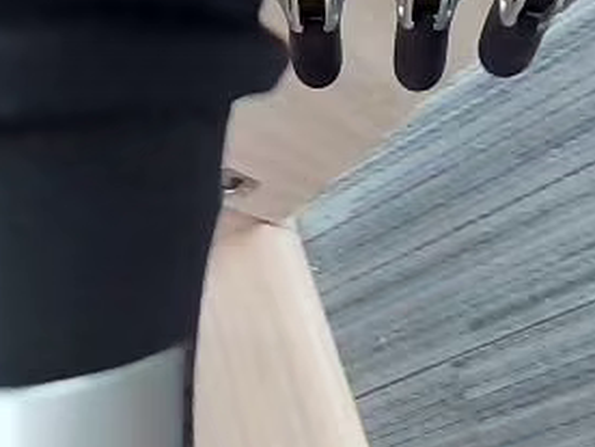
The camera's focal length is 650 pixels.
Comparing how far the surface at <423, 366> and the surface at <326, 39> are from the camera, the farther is the surface at <423, 366>.
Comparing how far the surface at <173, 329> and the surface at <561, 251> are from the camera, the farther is the surface at <561, 251>.
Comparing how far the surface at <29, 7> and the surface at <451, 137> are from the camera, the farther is the surface at <451, 137>.
